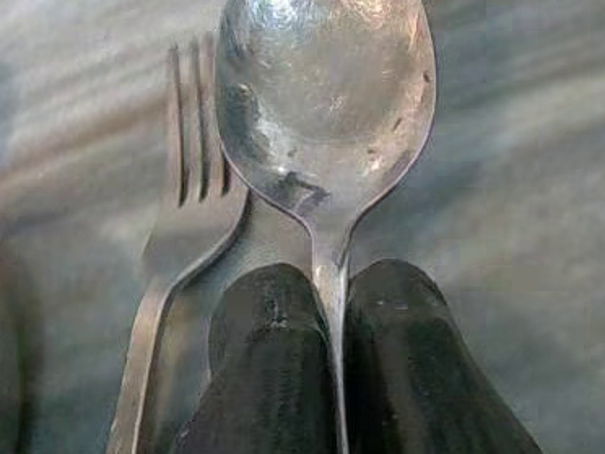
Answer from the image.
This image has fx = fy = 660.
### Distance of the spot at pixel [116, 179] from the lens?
15.3 centimeters.

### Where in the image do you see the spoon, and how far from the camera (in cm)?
[324, 56], 12.3 centimeters

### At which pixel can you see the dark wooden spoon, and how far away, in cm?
Not found.

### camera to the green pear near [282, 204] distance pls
Not in this picture.

